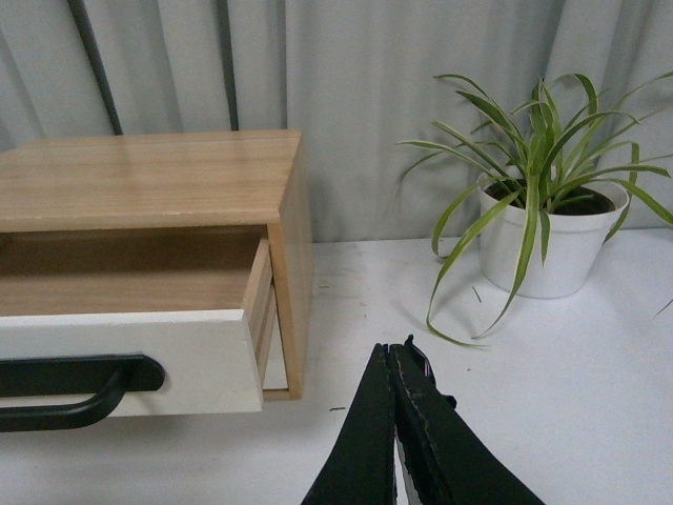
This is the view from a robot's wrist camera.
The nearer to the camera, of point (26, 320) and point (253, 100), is point (26, 320).
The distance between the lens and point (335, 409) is 41.1 centimeters.
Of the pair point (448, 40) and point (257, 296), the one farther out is point (448, 40).
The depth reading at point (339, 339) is 50.4 centimeters.
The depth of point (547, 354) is 47.1 centimeters.
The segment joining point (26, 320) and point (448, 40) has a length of 54.2 centimeters.
